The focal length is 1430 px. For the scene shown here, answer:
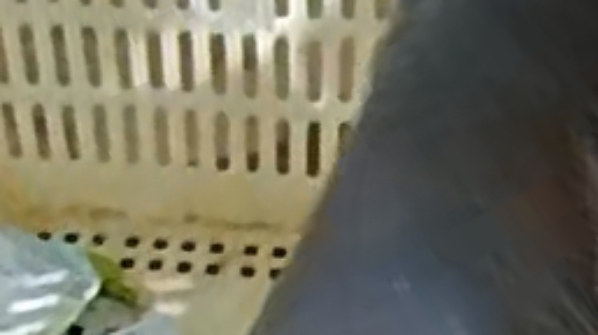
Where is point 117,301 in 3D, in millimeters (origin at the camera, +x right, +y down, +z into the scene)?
(-79, 58, 620)

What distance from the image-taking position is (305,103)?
0.619 m

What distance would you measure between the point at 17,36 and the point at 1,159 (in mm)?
74

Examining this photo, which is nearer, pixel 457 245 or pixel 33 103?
pixel 457 245

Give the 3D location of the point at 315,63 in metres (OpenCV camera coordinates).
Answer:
(0.007, -0.043, 0.605)

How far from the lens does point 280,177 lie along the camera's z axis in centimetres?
64.6

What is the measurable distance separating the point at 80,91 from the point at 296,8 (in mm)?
110

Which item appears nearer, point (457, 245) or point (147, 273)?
point (457, 245)

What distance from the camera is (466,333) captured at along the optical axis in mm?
195

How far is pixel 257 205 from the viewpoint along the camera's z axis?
0.652 m

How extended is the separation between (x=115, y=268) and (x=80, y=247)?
0.078 ft

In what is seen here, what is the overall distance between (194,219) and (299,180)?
0.051 meters

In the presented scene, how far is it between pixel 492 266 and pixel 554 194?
0.018m

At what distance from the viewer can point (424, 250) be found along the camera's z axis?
0.663 ft

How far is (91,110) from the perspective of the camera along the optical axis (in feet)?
2.088

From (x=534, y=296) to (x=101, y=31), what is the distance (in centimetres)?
43.5

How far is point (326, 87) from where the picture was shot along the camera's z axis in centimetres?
61.3

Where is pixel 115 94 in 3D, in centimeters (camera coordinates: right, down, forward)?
(-8.1, -3.2, 62.9)

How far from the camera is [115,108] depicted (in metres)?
0.629

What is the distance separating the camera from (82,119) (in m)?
0.642
